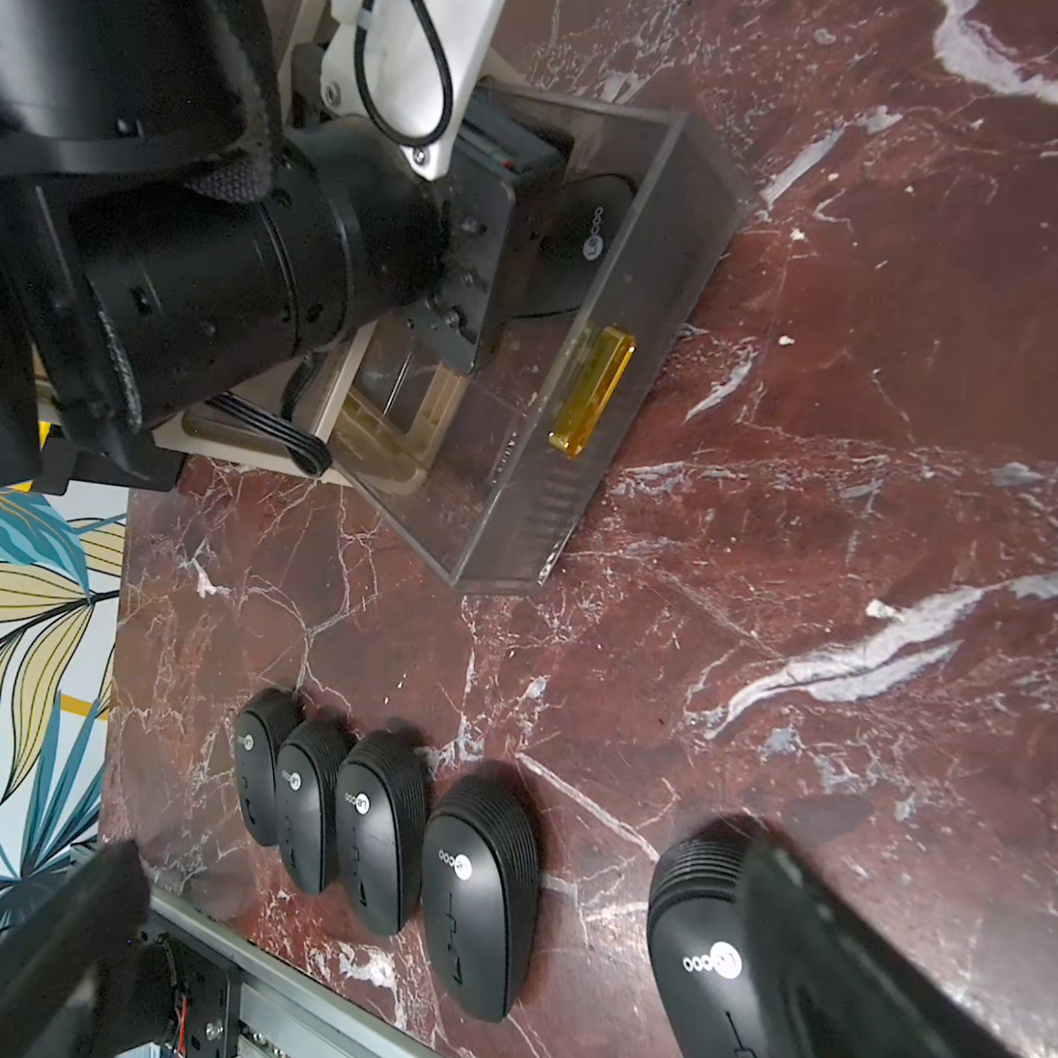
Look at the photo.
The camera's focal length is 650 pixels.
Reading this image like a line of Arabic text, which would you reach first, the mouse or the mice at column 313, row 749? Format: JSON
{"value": "the mouse"}

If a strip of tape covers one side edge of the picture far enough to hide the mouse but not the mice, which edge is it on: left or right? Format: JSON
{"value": "right"}

